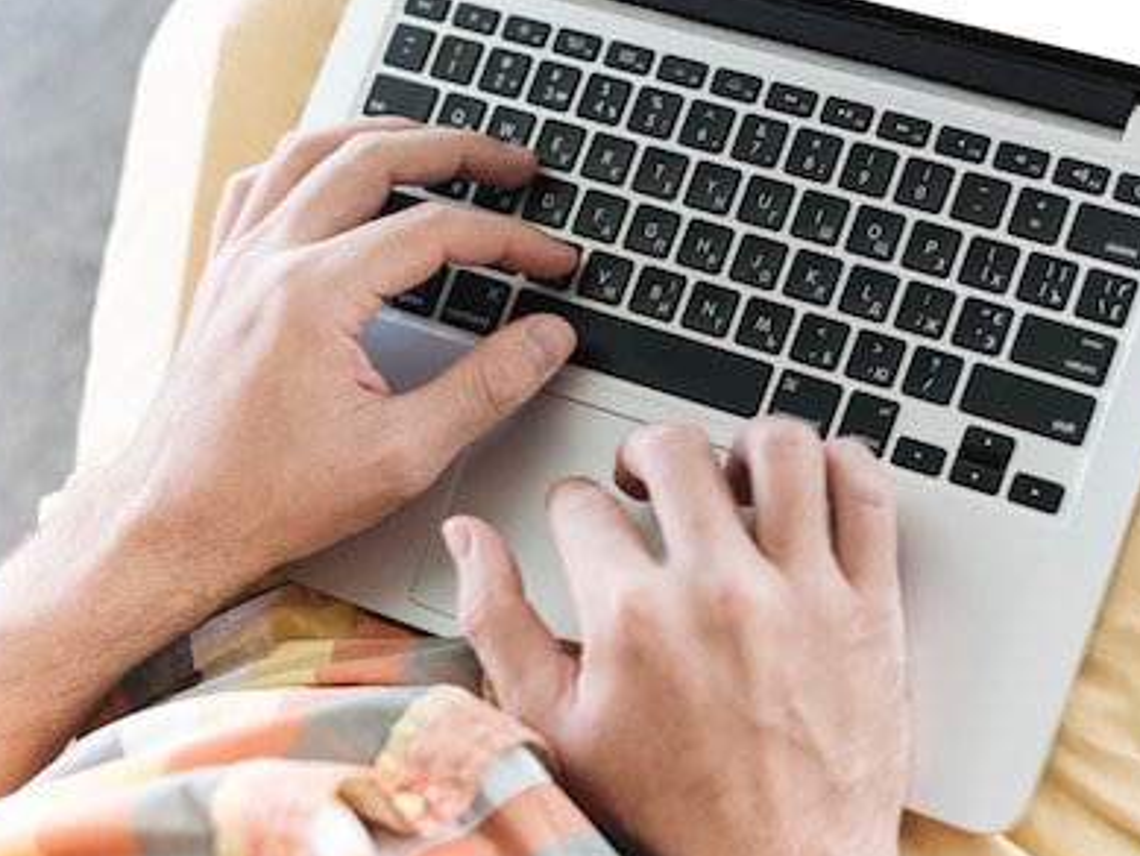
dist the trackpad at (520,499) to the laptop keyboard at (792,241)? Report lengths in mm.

Around 121 millimeters.

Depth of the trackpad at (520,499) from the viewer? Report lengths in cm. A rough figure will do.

It's roughly 87 centimeters from the lens.

